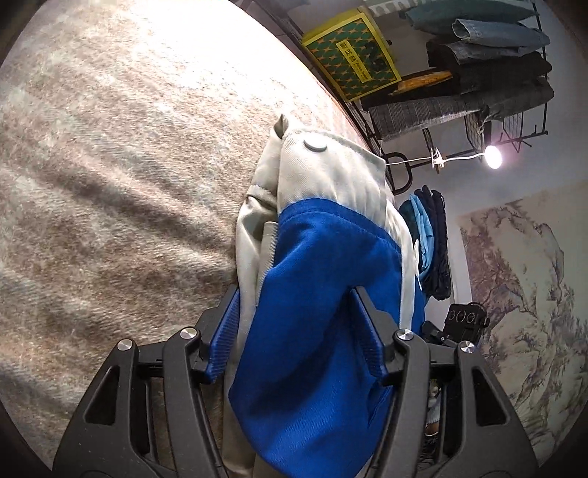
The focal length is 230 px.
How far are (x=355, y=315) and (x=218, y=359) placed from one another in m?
0.068

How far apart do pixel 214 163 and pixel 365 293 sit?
0.382 feet

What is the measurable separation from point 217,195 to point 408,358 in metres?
0.127

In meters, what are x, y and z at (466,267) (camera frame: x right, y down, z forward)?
(1.053, 0.207, 1.088)

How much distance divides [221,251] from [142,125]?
0.290ft

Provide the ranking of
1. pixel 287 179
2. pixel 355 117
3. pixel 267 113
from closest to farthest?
1. pixel 287 179
2. pixel 267 113
3. pixel 355 117

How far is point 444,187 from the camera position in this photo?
1393 millimetres

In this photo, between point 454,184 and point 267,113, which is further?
point 454,184

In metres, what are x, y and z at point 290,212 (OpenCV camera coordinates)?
(-0.002, -0.010, 0.111)

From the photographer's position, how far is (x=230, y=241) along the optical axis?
12.8 cm

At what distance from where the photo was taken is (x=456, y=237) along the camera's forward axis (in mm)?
1203

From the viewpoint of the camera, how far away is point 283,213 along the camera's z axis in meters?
0.114

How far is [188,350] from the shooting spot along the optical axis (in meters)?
0.068

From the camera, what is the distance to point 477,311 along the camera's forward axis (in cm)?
26.3

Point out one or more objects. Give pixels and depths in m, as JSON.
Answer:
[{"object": "jacket", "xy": [312, 294], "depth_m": 0.097}, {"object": "plaid blanket", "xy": [111, 184], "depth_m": 0.080}]

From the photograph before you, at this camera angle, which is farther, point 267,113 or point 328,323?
point 267,113

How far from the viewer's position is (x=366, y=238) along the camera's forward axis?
129mm

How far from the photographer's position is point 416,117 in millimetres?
698
